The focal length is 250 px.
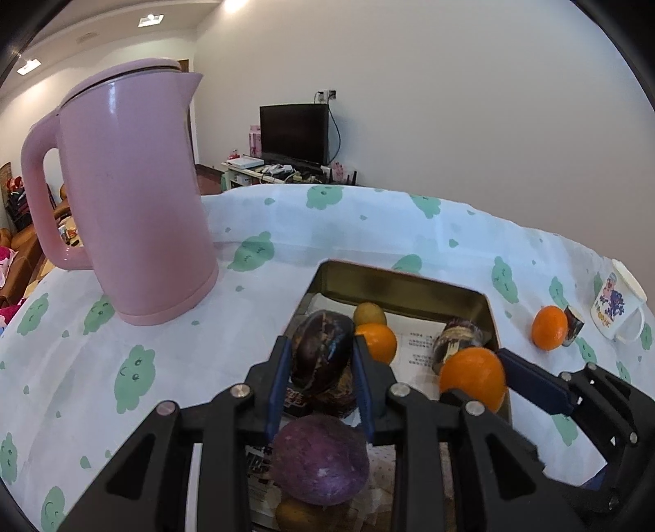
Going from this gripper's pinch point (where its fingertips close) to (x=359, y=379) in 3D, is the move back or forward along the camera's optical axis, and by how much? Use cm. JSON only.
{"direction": "back", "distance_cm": 4.1}

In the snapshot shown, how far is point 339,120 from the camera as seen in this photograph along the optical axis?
143.5 centimetres

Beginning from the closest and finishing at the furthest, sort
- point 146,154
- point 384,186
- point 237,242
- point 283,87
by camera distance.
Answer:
point 146,154 → point 237,242 → point 384,186 → point 283,87

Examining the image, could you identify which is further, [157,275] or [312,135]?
[312,135]

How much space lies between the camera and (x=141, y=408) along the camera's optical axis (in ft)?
0.43

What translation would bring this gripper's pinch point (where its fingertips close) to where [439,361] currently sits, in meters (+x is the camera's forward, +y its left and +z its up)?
(0.029, -0.086, -0.024)

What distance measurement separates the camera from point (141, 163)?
13.4cm

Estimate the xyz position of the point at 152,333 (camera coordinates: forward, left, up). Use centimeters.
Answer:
(19.0, 15.5, -4.9)

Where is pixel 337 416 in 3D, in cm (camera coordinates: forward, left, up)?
(13.9, -1.1, -8.5)

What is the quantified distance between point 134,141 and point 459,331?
277 millimetres

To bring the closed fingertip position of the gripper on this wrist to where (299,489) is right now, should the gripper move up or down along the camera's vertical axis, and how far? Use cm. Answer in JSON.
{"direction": "down", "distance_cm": 5.8}

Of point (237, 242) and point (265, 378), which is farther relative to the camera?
point (237, 242)

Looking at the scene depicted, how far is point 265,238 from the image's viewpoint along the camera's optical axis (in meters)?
0.29

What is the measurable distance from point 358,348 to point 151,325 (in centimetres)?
20.0

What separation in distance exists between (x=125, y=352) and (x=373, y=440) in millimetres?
219

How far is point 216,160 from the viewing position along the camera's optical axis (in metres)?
2.95

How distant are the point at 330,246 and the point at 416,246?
4.10 inches

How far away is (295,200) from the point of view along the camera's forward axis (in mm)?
298

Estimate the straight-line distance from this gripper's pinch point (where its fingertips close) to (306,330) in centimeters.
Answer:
2.1

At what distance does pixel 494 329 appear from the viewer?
15.0cm

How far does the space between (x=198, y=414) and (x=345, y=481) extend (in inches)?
2.63

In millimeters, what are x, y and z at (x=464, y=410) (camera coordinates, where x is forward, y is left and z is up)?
(63, -46, -42)

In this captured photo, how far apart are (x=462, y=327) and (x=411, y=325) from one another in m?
0.05

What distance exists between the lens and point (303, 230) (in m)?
0.29

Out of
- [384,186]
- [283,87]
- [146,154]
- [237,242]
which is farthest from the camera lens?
[283,87]

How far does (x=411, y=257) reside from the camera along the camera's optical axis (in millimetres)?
282

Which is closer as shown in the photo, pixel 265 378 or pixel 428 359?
pixel 265 378
